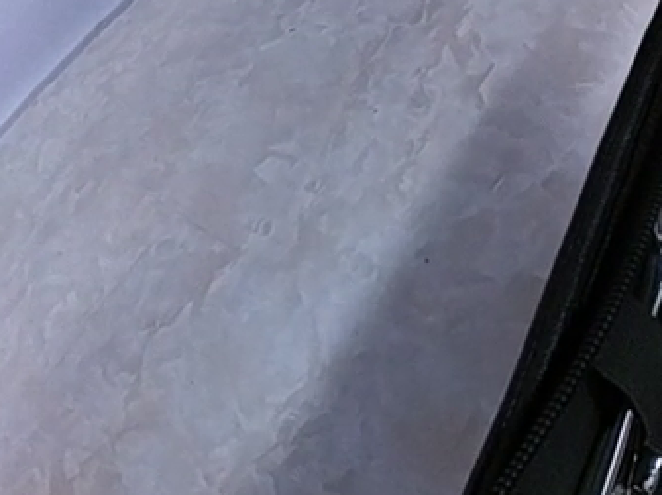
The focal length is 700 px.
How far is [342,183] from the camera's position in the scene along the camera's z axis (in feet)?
0.97

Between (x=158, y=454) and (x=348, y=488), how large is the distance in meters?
0.08

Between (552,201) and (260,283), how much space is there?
121 millimetres

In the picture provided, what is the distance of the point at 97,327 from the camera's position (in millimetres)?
299

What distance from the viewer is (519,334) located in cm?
23.4

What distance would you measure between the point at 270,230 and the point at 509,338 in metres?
0.11

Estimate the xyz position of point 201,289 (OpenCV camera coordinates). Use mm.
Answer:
(-55, 18, 290)

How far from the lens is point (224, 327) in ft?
0.91

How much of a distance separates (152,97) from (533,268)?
233 millimetres

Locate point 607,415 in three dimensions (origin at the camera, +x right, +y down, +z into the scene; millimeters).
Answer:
(52, 32, 122)

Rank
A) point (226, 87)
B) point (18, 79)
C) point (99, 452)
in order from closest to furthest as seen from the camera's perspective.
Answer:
point (99, 452)
point (226, 87)
point (18, 79)

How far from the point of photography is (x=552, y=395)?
10.5 centimetres

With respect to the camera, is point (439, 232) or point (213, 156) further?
point (213, 156)

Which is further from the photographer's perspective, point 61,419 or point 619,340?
point 61,419

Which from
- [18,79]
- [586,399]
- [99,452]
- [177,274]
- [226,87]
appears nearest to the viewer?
[586,399]

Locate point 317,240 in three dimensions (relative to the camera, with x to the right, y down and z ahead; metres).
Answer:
(-0.006, -0.003, 0.284)

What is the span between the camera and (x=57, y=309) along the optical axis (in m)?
0.31

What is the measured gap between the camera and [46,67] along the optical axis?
0.45 meters

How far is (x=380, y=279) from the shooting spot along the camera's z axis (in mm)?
264

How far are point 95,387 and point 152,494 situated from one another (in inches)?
2.26

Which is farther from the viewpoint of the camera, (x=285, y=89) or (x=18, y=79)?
(x=18, y=79)

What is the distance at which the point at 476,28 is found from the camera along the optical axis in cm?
32.2

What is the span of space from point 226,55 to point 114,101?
0.07 m
